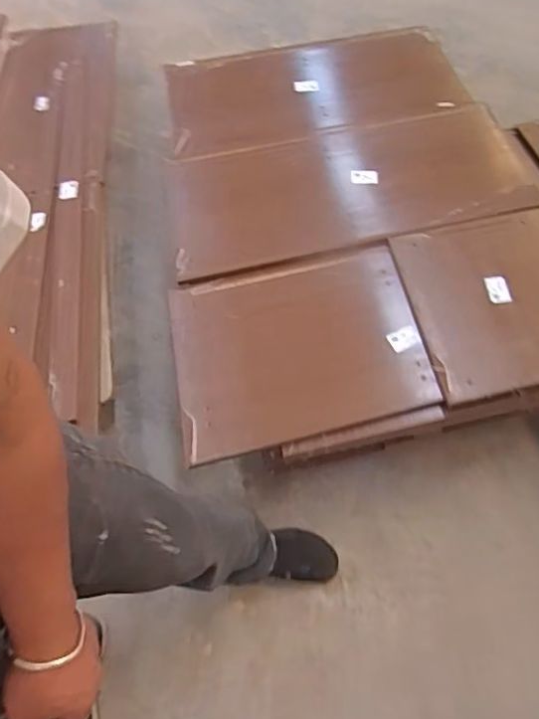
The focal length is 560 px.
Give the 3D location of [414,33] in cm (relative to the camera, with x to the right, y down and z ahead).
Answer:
(40.0, -91.4, 140.6)

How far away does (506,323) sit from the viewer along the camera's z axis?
1074mm

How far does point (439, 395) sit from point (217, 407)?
0.42 meters

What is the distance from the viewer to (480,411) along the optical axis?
1031 millimetres

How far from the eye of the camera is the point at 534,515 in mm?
1141

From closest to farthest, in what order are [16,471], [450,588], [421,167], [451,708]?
[16,471], [451,708], [450,588], [421,167]

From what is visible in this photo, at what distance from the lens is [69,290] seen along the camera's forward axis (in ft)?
4.53

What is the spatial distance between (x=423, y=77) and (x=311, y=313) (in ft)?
2.52

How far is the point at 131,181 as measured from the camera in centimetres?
170.9

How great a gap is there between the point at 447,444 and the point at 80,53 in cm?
163.0

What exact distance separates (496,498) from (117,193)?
1348mm

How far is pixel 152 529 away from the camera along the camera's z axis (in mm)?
682

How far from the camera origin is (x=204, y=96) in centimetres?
145.7

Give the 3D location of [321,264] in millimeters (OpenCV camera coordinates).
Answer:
(120, -220, 1209)

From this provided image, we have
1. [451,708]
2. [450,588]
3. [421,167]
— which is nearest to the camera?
[451,708]

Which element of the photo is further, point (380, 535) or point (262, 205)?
point (262, 205)

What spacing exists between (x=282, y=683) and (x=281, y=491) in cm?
33.8

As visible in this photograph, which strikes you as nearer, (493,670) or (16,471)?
(16,471)

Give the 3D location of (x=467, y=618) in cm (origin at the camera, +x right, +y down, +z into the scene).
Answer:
(38.0, 47.5, 107.7)

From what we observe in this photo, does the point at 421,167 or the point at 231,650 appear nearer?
the point at 231,650

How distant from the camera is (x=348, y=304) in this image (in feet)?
3.78

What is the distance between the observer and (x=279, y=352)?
1.12m

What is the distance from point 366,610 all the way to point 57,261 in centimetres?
104.5
